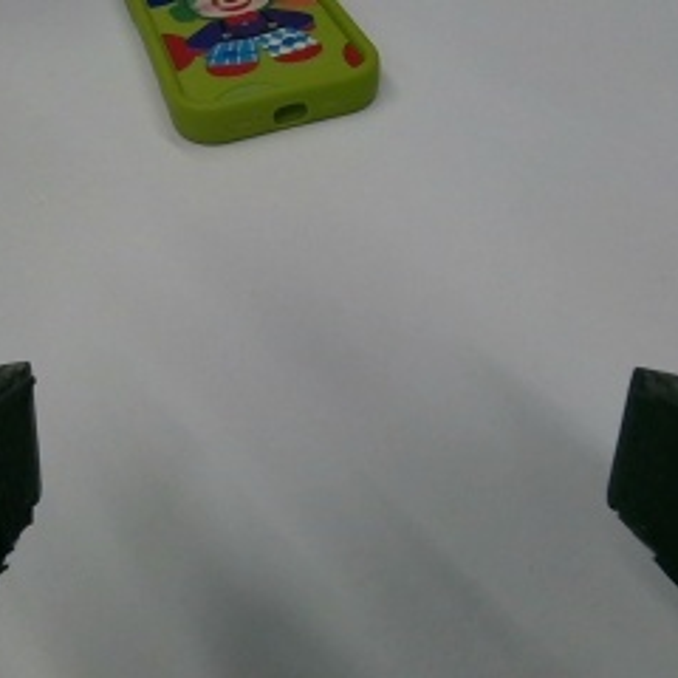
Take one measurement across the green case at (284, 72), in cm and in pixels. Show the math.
True size: about 7.6 cm
Opposite edges: (156, 72), (377, 72)
Size in the image = 377 - 156 = 221 px
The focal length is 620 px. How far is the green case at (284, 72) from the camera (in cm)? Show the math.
Depth = focal length * true size / size in the image = 620 * 7.6 / 221 = 21.3 cm
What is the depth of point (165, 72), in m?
0.214
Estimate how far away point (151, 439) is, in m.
0.147
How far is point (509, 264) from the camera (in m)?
0.171
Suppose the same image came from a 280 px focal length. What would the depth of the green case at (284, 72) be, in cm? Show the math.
Depth = focal length * true size / size in the image = 280 * 7.6 / 221 = 9.6 cm
